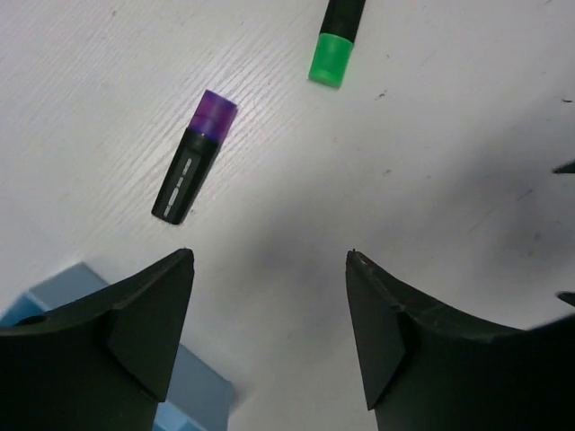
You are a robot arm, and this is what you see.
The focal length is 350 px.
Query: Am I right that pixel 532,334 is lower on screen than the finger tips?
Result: yes
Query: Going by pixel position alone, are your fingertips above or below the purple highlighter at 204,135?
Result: below
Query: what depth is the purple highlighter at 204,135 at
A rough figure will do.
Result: approx. 0.26 meters
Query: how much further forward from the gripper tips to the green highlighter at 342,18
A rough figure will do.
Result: approx. 0.20 meters
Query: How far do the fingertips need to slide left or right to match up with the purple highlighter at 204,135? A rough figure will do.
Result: left 0.05 meters
